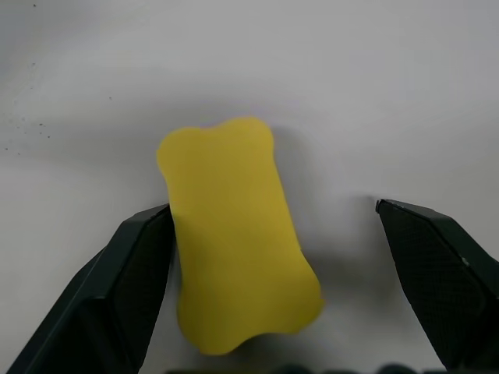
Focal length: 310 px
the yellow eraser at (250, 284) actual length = 2.5 in
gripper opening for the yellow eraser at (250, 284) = 1.3 in
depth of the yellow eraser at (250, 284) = 3.2 in
